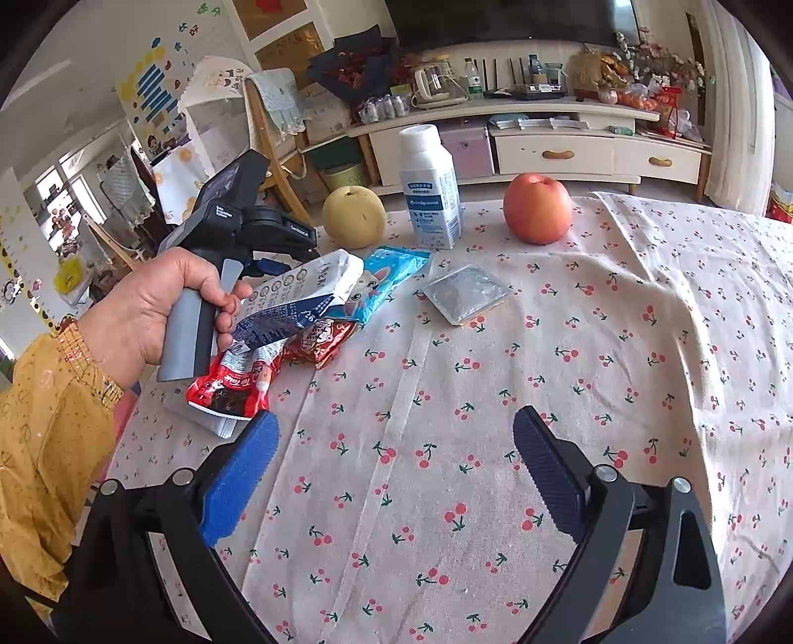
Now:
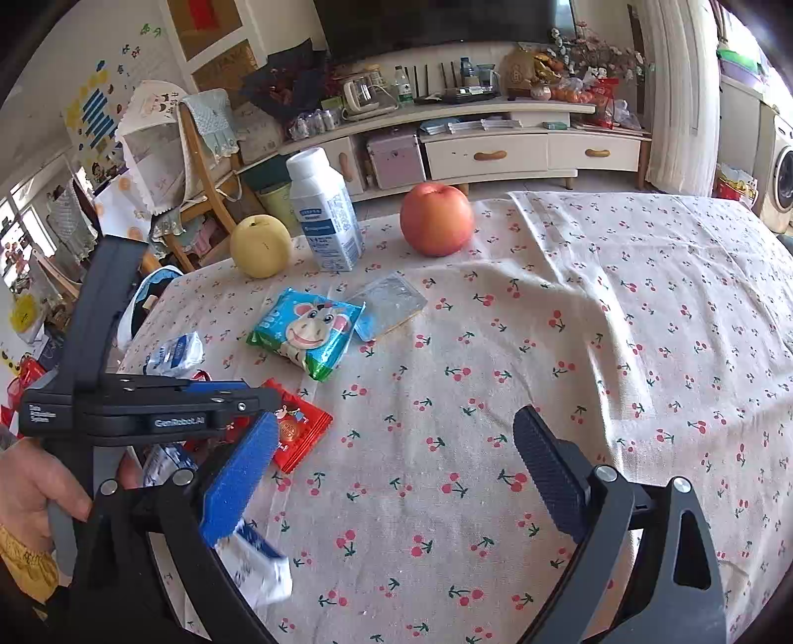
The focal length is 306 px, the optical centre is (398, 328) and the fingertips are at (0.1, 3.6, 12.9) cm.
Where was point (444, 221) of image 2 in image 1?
[549, 210]
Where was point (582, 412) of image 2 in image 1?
[671, 399]
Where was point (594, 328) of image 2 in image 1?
[681, 325]
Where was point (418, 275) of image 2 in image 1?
[522, 260]
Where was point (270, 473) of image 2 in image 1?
[371, 443]
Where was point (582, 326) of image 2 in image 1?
[671, 323]
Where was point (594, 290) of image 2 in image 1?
[679, 291]
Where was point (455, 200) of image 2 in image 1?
[559, 192]
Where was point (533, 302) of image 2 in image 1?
[629, 296]
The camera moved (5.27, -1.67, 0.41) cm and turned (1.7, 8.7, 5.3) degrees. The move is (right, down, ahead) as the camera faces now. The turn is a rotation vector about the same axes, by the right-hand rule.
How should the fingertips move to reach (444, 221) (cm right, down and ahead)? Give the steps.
Match in image 1: (549, 210)
Lens distortion: too large to triangulate
Estimated depth ≈ 27.6 cm
Right of the camera ≈ 4.4 cm
Down from the camera ≈ -10.2 cm
Offset = (right, down, depth) − fingertips = (4.4, -10.2, 27.6) − (0.1, 3.6, 12.9) = (4.3, -13.8, 14.7) cm
Is that point where the fingertips would close? no
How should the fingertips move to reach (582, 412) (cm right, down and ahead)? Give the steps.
Match in image 1: (671, 399)
Lens distortion: noticeable, but triangulation still works here
Without the rotation = (671, 399) rotated by (-1.7, -8.7, -5.3) degrees = (603, 379)
Disparity in y = 379 − 412 = -33 px
Pixels from centre = 379 − 328 = 51 px
Depth = (focal length × move down − pixels from centre × move ahead) / disparity = (306 × (-1.67) − 51 × 0.41) / (-33) = (-511.02 − 20.91) / (-33) = -531.93 / (-33) = 16.1 cm
Right of the camera ≈ 11.4 cm
Down from the camera ≈ 5.3 cm
Offset = (right, down, depth) − fingertips = (11.4, 5.3, 16.1) − (0.1, 3.6, 12.9) = (11.3, 1.7, 3.2) cm
Is that point where the fingertips would close? no
